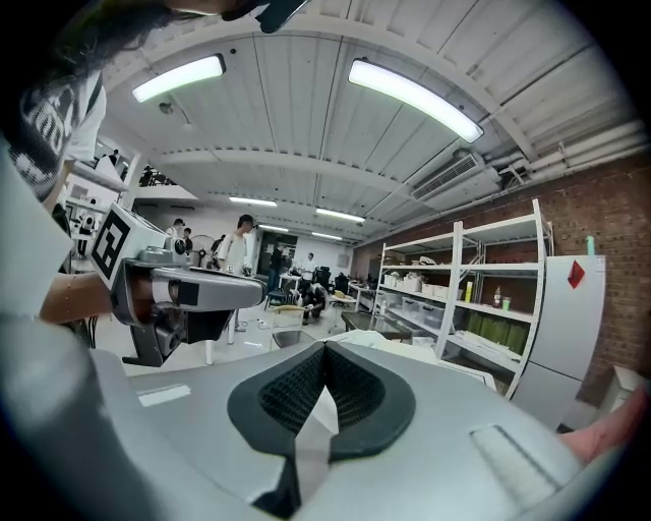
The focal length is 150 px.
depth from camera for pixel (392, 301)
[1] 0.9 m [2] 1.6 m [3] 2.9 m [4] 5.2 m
[3] 2.9 m
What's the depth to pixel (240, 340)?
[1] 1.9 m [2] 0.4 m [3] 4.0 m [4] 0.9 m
[1] 1.9 m
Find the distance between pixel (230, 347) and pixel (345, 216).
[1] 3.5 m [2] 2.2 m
[1] 3.5 m
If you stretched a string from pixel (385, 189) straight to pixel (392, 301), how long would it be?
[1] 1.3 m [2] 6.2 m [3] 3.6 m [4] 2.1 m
[4] 2.1 m
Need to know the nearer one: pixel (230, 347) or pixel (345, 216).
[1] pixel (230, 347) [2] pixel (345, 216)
[1] pixel (230, 347)
